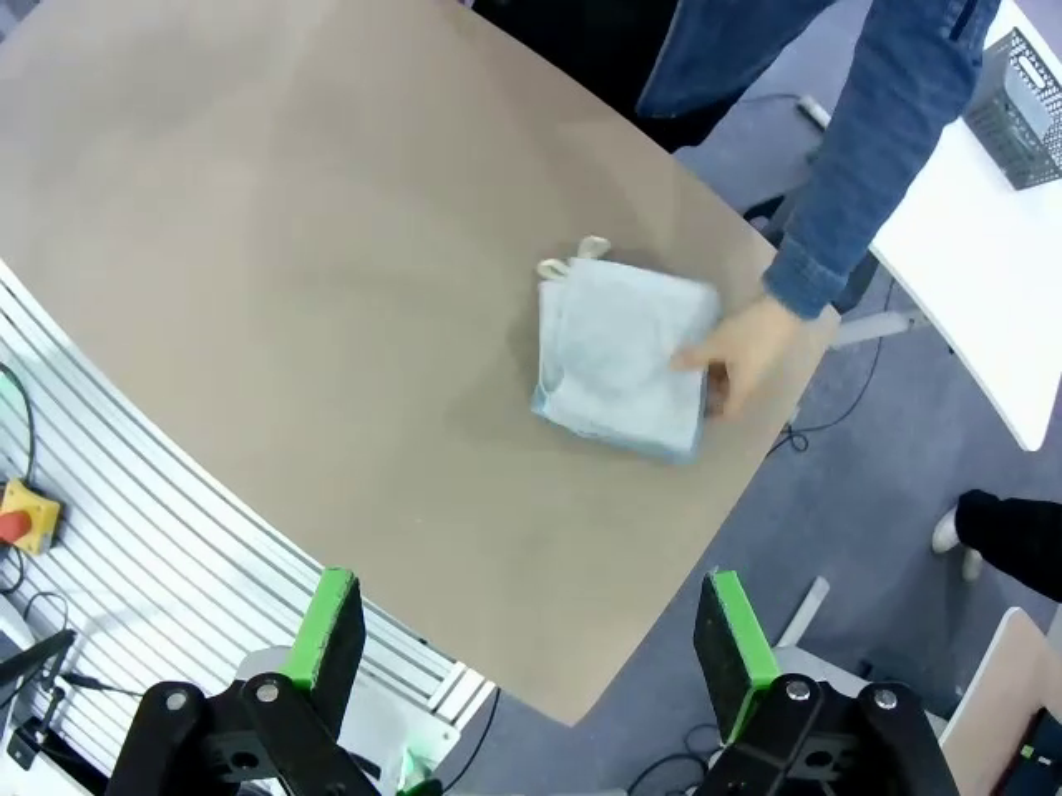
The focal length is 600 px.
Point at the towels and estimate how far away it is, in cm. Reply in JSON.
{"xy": [621, 355], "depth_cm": 57.9}
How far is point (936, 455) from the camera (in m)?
1.83
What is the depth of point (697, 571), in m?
1.61
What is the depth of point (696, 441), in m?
0.59
